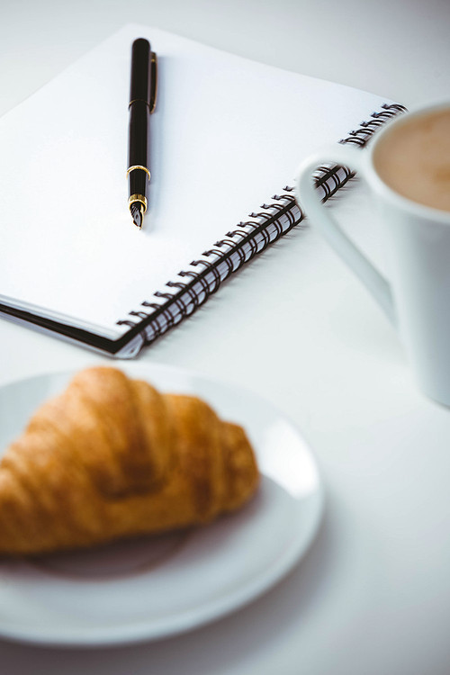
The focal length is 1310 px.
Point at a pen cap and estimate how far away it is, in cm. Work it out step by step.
Pixel: (140, 71)
Edge pixels: (140, 38), (140, 100)
Span in the image = 100 − 38 = 62 px
Physical span ≈ 3.5 cm
Depth = focal length × physical span / span in the image = 1310 × 3.5 / 62 = 74.0 cm
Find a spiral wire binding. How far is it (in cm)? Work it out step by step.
Pixel: (241, 247)
Edge pixels: (133, 341), (403, 106)
Span in the image = √((403 − 133)² + (341 − 106)²) = 358 px
Physical span ≈ 16.7 cm
Depth = focal length × physical span / span in the image = 1310 × 16.7 / 358 = 61.1 cm
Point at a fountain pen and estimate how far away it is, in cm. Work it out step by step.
Pixel: (139, 126)
Edge pixels: (138, 227), (145, 40)
Span in the image = √((145 − 138)² + (227 − 40)²) = 187 px
Physical span ≈ 10.1 cm
Depth = focal length × physical span / span in the image = 1310 × 10.1 / 187 = 70.8 cm
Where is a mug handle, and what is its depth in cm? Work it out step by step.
Pixel: (333, 226)
Edge pixels: (315, 154), (392, 323)
Span in the image = √((392 − 315)² + (323 − 154)²) = 186 px
Physical span ≈ 7.8 cm
Depth = focal length × physical span / span in the image = 1310 × 7.8 / 186 = 54.9 cm
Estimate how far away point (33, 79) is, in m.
0.786
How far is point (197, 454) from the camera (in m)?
0.480
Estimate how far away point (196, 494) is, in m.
0.480
